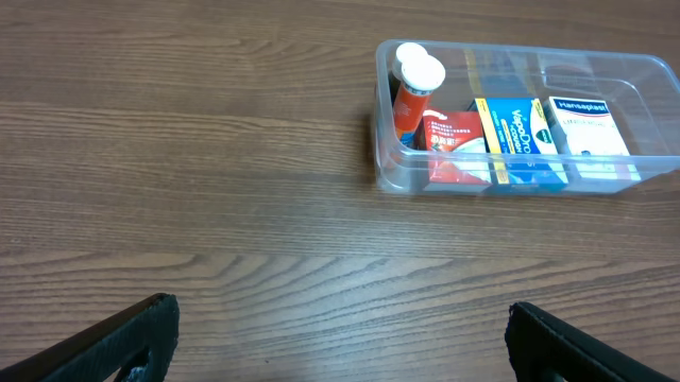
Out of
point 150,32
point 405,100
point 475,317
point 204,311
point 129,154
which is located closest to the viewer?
point 405,100

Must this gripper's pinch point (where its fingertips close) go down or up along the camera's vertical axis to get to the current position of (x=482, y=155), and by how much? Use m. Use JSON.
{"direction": "up", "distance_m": 0.065}

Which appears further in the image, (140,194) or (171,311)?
(140,194)

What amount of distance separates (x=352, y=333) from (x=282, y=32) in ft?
1.249

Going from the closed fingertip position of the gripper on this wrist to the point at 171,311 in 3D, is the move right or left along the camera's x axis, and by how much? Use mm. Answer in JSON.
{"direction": "left", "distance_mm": 45}

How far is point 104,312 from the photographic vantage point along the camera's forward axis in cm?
29.5

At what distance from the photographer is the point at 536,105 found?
40.5 cm

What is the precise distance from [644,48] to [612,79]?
23.4 centimetres

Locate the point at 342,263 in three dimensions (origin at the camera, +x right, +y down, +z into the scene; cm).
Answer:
(0.1, 7.0, 33.7)

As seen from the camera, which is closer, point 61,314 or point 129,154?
point 61,314

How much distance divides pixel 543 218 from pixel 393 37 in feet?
0.994

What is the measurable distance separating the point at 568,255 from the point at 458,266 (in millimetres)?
129

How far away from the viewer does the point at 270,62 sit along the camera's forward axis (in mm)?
433

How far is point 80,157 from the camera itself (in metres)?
0.351

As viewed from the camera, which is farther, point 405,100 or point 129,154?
point 129,154

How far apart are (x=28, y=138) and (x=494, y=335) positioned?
507mm

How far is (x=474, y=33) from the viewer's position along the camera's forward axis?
499mm

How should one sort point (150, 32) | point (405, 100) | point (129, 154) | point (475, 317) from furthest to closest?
point (150, 32)
point (129, 154)
point (475, 317)
point (405, 100)

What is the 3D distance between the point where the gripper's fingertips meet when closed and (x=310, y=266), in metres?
0.241

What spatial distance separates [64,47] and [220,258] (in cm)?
33.0

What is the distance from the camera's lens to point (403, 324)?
0.319 m

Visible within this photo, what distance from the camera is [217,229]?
33.6 cm

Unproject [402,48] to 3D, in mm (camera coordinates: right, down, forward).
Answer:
(54, -130, 310)

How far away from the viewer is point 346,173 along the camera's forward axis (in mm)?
379

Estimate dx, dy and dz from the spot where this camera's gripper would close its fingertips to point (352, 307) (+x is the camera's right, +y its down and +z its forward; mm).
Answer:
(10, 73, 225)

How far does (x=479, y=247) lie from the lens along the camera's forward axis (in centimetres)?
36.0

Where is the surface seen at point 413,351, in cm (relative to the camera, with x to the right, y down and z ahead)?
(6.5, 14.4, 31.0)
